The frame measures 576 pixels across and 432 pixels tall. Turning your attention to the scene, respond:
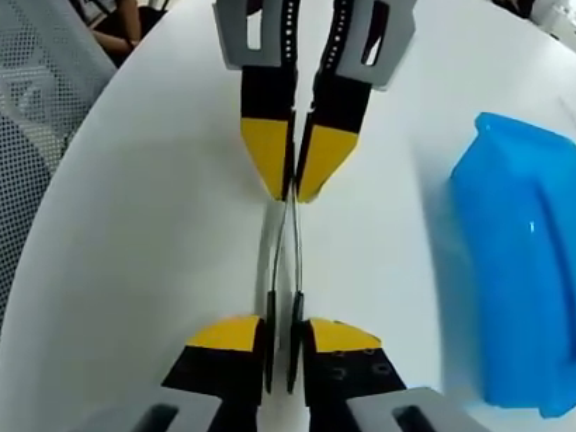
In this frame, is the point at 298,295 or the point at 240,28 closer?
the point at 240,28

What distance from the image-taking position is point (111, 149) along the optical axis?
170mm

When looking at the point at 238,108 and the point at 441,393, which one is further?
the point at 238,108

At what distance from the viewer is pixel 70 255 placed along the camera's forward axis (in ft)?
0.437

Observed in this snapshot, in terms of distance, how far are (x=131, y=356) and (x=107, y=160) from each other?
0.122m

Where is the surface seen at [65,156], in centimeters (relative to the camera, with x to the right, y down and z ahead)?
(-15.8, -3.8, 16.4)

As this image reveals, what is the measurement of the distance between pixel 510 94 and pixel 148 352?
0.406m

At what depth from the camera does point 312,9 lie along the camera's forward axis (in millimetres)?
293

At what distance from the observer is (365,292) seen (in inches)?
5.57

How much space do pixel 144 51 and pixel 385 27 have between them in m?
0.241

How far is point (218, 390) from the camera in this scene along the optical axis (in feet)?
0.213

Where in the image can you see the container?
(545, 265)

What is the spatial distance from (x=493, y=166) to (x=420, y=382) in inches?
4.62

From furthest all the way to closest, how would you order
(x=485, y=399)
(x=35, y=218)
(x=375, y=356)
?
(x=35, y=218)
(x=485, y=399)
(x=375, y=356)

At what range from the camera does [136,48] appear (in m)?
0.232

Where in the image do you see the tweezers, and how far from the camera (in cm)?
(298,261), 14.5 cm

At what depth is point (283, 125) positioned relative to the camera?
0.117m

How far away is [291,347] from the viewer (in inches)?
4.90

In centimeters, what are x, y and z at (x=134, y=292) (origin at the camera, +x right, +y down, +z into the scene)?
(-7.5, 3.9, 13.0)
